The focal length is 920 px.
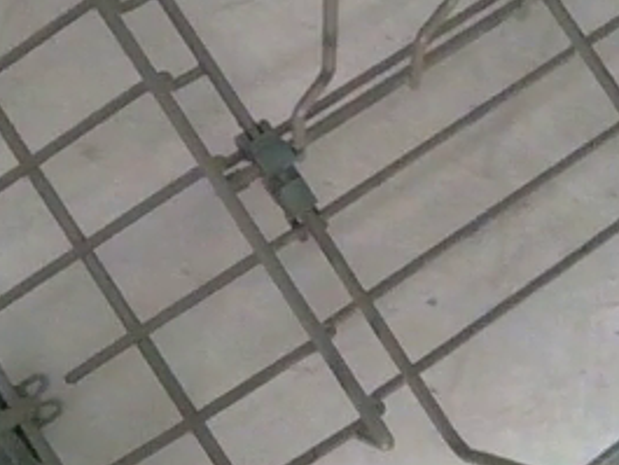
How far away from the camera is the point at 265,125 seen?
0.310 m

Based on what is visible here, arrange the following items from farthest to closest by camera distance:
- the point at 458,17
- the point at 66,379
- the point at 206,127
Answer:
the point at 458,17 → the point at 206,127 → the point at 66,379

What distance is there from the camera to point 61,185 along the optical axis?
30.1 centimetres

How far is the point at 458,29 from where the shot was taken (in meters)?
0.336

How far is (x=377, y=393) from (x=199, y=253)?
0.076m

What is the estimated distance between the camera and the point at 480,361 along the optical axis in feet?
1.052

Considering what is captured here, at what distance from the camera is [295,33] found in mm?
323

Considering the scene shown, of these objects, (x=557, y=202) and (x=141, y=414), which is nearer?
(x=141, y=414)

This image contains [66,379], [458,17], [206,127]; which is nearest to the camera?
[66,379]

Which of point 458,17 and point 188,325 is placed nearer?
point 188,325

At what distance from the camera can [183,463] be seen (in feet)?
0.975

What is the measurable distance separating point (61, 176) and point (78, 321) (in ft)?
0.160

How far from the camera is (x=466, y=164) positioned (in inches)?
12.95

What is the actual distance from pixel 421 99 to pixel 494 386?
4.04 inches

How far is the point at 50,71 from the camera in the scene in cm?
30.5

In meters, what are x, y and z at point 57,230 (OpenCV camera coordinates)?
(-0.084, -0.001, 0.299)

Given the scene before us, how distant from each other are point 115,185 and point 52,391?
7.1 cm

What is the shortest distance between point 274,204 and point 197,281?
37mm

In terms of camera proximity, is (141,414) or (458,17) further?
(458,17)

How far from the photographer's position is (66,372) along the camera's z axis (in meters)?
0.294

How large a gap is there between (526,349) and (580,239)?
44mm

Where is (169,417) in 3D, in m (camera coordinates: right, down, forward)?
(-0.046, 0.060, 0.298)

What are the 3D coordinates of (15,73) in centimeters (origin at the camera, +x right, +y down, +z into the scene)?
(-10.0, -5.4, 30.3)
